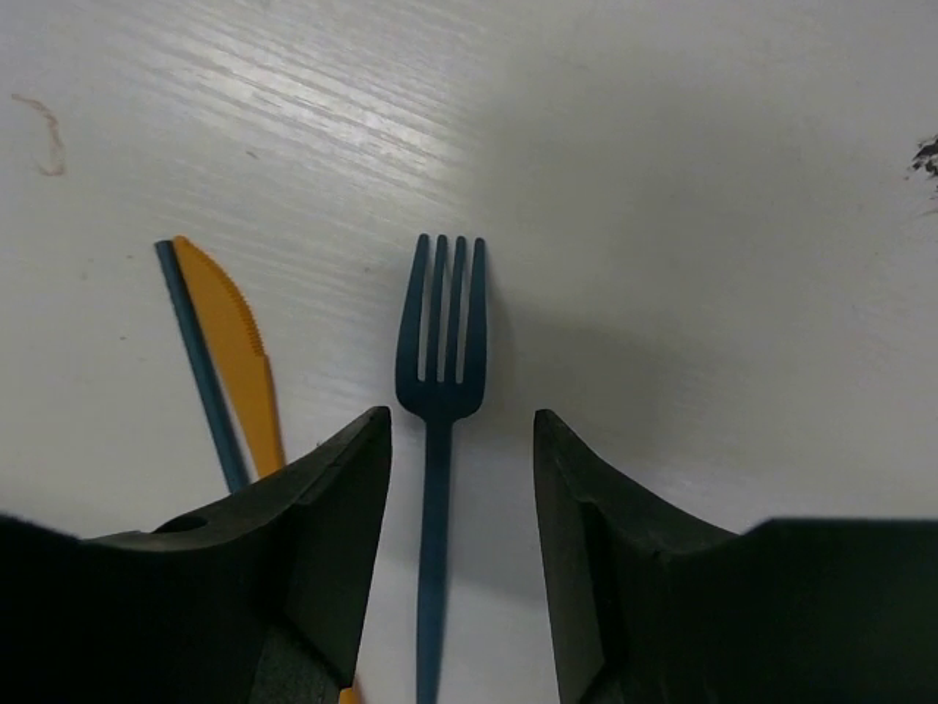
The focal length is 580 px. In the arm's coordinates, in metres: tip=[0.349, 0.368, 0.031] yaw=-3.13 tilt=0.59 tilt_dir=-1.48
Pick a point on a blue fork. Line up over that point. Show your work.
Blue fork: at (440, 401)
Going straight down, the gripper lands at: (459, 420)
Offset right in the image ≈ -0.004 m
Offset up in the image ≈ 0.005 m
Image right, in the arm's axes = (cos(yaw), sin(yaw)) = (cos(-3.13), sin(-3.13)) = (-1.000, -0.012)
Image up, in the arm's axes = (-sin(yaw), cos(yaw)) = (0.012, -1.000)
Move = offset right × image right + offset up × image up = -0.004 × (-1.000, -0.012) + 0.005 × (0.012, -1.000) = (0.004, -0.005) m
Target = tip + move = (0.349, 0.368) + (0.004, -0.005) = (0.353, 0.363) m
Distance to move = √(0.004² + (-0.005)²) = 0.006 m
Lined up already (within 0.02 m)? 0.006 < 0.02, so yes
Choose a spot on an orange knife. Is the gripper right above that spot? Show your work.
Orange knife: at (235, 352)
Going straight down, the gripper lands at: (459, 420)
Offset right in the image ≈ -0.062 m
Offset up in the image ≈ 0.015 m
Image right, in the arm's axes = (cos(yaw), sin(yaw)) = (cos(-3.13), sin(-3.13)) = (-1.000, -0.012)
Image up, in the arm's axes = (-sin(yaw), cos(yaw)) = (0.012, -1.000)
Move = offset right × image right + offset up × image up = -0.062 × (-1.000, -0.012) + 0.015 × (0.012, -1.000) = (0.062, -0.014) m
Target = tip + move = (0.349, 0.368) + (0.062, -0.014) = (0.411, 0.354) m
Distance to move = √(0.062² + (-0.014)²) = 0.064 m
Lined up (within 0.02 m)? 0.064 ≥ 0.02, so no
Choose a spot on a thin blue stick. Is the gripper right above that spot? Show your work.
Thin blue stick: at (198, 367)
Going straight down, the gripper lands at: (459, 420)
Offset right in the image ≈ -0.073 m
Offset up in the image ≈ 0.010 m
Image right, in the arm's axes = (cos(yaw), sin(yaw)) = (cos(-3.13), sin(-3.13)) = (-1.000, -0.012)
Image up, in the arm's axes = (-sin(yaw), cos(yaw)) = (0.012, -1.000)
Move = offset right × image right + offset up × image up = -0.073 × (-1.000, -0.012) + 0.010 × (0.012, -1.000) = (0.073, -0.009) m
Target = tip + move = (0.349, 0.368) + (0.073, -0.009) = (0.422, 0.359) m
Distance to move = √(0.073² + (-0.009)²) = 0.074 m
Lined up (within 0.02 m)? 0.074 ≥ 0.02, so no
